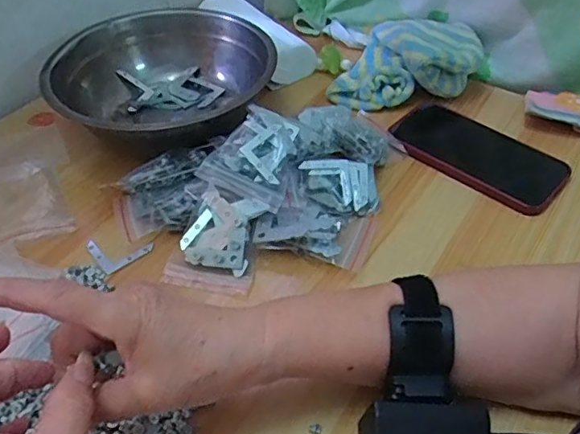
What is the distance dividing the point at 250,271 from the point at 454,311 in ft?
0.58

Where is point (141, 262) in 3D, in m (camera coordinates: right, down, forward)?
(-0.118, 0.037, 0.454)

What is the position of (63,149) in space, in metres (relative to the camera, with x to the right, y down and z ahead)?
(-0.217, -0.065, 0.553)

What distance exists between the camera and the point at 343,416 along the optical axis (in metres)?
0.34

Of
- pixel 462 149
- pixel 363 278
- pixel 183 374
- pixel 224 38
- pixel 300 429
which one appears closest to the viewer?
pixel 183 374

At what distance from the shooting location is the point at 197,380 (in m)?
0.29

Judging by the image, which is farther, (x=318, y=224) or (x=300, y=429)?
(x=318, y=224)

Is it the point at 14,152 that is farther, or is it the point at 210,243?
the point at 14,152

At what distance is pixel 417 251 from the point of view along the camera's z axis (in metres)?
0.44

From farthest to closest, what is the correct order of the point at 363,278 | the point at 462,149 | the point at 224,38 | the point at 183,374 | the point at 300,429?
the point at 224,38
the point at 462,149
the point at 363,278
the point at 300,429
the point at 183,374

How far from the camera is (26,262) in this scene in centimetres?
43.6

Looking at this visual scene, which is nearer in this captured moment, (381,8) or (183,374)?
(183,374)

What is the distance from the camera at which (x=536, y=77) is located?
22.81 inches

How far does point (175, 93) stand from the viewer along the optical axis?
24.15 inches

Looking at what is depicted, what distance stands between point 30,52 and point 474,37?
47.6cm

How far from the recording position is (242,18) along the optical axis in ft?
1.96

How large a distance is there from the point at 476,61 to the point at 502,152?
0.10 meters

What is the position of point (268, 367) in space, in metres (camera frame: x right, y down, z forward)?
(-0.011, 0.080, 0.296)

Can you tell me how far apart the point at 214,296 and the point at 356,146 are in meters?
0.18

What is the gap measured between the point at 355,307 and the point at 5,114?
49.6 cm

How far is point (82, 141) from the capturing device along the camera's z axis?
0.56m

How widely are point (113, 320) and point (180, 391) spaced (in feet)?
0.16

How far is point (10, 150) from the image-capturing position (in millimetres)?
554
